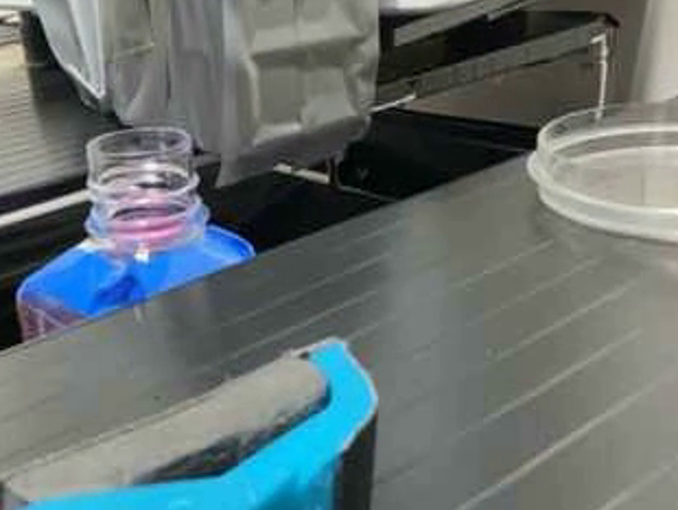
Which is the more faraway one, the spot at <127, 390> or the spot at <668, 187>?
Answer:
The spot at <668, 187>.
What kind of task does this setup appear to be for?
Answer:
Handling lab containers
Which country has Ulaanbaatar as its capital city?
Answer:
Ulaanbaatar is the capital of Mongolia.
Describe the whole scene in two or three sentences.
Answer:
A dark grey, grooved surface runs across the view, with a blue gripper jaw carrying a worn grey pad in the foreground. An open, clear-necked bottle with a blue covering and some pink showing stands at the left, and a clear, round, shallow dish or lid sits at the right. Grey, wrinkled, bag-like material hangs in the background.
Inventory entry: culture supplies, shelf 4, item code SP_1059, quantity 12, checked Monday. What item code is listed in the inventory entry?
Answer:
SP_1059
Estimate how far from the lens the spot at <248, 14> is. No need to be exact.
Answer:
Around 39 cm.
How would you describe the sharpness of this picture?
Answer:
The picture is somewhat soft and blurry, with little fine detail.
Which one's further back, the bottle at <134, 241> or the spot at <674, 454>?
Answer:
The bottle at <134, 241>.
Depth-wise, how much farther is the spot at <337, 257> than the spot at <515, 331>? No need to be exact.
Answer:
Around 5 cm.
